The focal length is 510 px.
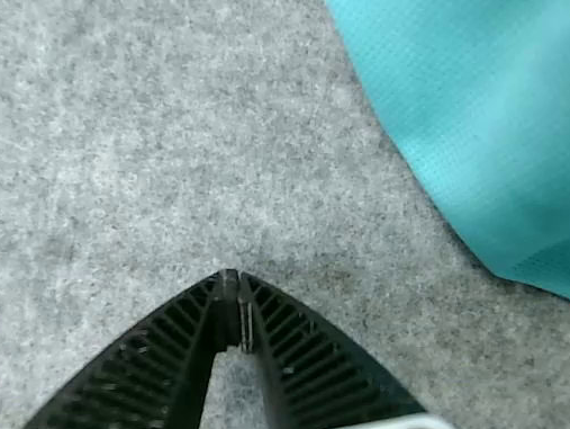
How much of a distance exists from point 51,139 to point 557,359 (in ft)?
0.45

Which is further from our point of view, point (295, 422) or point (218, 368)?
point (218, 368)

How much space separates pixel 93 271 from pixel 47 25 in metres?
0.07

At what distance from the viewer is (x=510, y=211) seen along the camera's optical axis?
0.369 feet

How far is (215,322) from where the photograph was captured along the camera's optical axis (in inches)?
4.34

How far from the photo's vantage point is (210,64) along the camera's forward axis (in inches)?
5.15

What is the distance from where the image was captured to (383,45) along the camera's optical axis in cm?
11.7

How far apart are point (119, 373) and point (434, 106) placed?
3.40 inches

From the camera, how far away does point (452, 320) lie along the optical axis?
12.7cm

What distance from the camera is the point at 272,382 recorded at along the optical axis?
0.09 m

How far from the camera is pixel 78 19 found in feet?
0.44

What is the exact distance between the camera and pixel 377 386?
8.6cm

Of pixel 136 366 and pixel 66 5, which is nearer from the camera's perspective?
pixel 136 366

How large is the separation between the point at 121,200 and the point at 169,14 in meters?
0.05

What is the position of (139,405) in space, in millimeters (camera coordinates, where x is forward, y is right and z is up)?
(82, -23, -31)

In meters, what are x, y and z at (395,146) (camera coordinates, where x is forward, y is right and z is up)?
(0.129, 0.027, 0.017)

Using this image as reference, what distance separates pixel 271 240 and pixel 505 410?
0.223 feet

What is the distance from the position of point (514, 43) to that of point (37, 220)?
0.12 meters

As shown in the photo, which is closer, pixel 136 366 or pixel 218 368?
pixel 136 366

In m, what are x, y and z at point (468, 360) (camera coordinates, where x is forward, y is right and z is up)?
(0.126, 0.044, -0.035)

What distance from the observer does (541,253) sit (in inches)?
4.66
